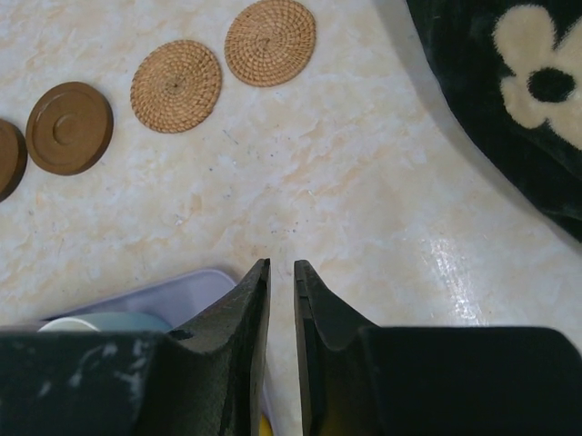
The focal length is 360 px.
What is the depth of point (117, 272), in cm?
37.2
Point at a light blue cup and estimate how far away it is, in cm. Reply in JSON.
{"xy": [107, 322], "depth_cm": 27.0}
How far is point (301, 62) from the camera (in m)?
0.357
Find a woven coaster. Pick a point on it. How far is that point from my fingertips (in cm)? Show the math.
Where the fingertips would meet: pixel (281, 269), depth ≈ 14.9 cm
Woven coaster: pixel (269, 44), depth ≈ 36.7 cm
Forward = object depth - fingertip depth = 36.7 - 14.9 = 21.8 cm
Right of the fingertips ≈ -1.8 cm
Down from the fingertips ≈ -20.2 cm
Distance = sqrt(forward^2 + right^2 + down^2) = sqrt(21.8^2 + (-1.8)^2 + (-20.2)^2) = 29.8 cm
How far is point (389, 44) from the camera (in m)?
0.344
